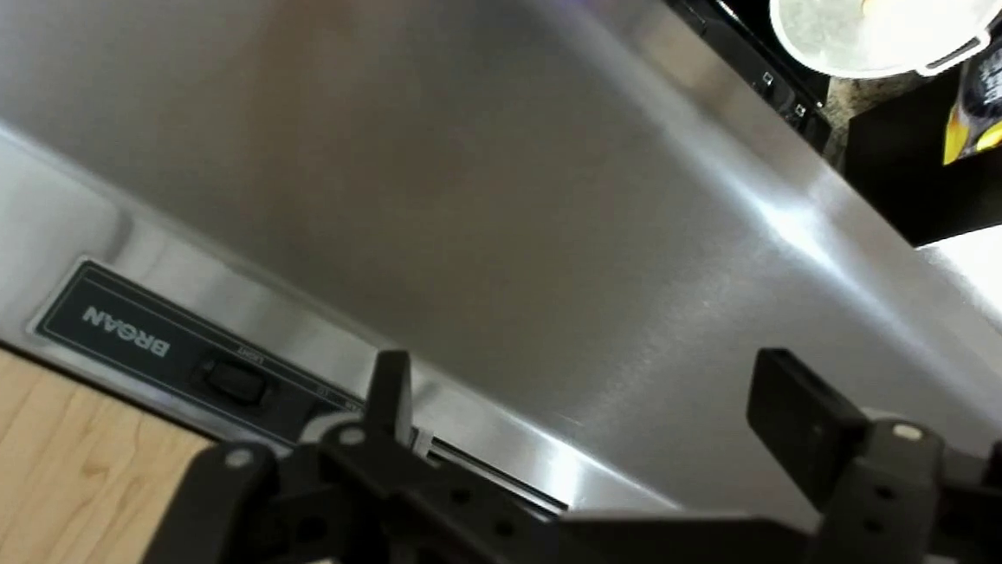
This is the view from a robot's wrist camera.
Query: The arm nudges the range hood located at 471,217 directly toward the black control panel located at 182,346. In which image direction does the range hood located at 471,217 move, right or left?
a) right
b) left
Result: b
Query: Which direction word would guide someone correctly about where the black control panel located at 182,346 is relative to the range hood located at 471,217, left or right?
a) right
b) left
Result: b
Query: Suppose the gripper picks items starting from the bottom of the frame and working up. Which of the range hood located at 471,217 or the light switch located at 235,382 does it pick second?
a) the range hood
b) the light switch
Result: a
Query: If a level laser beam moves upward across the image from its bottom, which of the range hood located at 471,217 or the light switch located at 235,382 does it cross first?
a) the light switch
b) the range hood
Result: a
